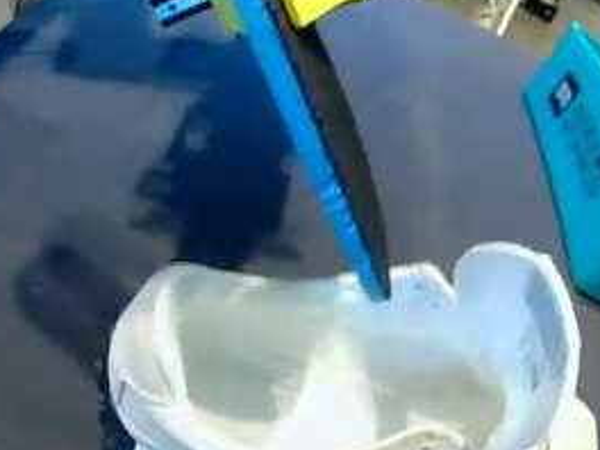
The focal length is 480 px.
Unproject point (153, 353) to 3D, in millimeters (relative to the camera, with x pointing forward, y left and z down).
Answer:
(147, 48, 40)

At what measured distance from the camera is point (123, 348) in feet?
0.520

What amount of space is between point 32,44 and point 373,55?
38.1 cm

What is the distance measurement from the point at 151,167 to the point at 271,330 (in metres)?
0.192

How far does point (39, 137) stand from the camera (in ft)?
1.132

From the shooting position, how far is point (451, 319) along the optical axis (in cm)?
19.3

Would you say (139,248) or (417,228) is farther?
(417,228)

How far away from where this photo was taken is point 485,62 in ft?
2.174

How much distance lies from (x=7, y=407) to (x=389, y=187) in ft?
1.072

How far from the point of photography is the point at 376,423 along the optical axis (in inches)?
8.86

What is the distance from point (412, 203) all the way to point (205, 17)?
0.330m

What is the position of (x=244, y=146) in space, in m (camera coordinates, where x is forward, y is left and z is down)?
(0.386, 0.044, -0.065)

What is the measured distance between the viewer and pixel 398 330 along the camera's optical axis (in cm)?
20.7

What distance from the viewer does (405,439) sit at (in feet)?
0.493

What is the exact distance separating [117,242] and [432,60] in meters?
0.482

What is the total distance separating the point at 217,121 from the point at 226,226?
0.378ft

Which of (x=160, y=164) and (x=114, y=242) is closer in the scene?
(x=114, y=242)

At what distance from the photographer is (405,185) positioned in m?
0.411

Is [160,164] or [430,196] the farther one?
[430,196]

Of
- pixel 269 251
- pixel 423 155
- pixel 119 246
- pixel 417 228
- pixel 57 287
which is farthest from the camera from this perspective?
pixel 423 155

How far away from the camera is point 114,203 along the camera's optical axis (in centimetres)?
31.9

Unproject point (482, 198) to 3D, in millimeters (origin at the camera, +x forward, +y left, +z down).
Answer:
(434, -171, -32)

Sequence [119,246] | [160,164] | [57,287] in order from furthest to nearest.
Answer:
[160,164], [119,246], [57,287]
